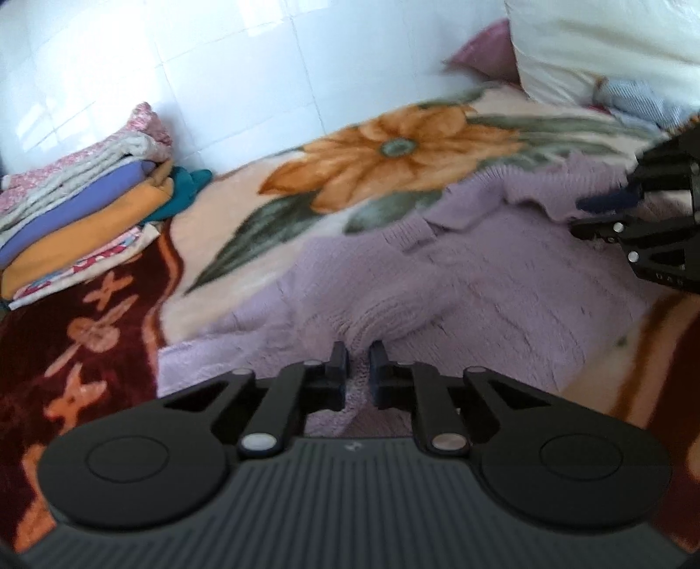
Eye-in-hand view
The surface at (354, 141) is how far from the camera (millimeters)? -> about 637 mm
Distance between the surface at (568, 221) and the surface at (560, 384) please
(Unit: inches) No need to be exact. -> about 6 in
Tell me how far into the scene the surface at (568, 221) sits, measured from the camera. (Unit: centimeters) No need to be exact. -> about 22 cm
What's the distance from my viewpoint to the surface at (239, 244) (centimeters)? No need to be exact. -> about 44 cm
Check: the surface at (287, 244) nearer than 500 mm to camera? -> yes
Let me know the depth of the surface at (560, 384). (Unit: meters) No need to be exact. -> about 0.14 m
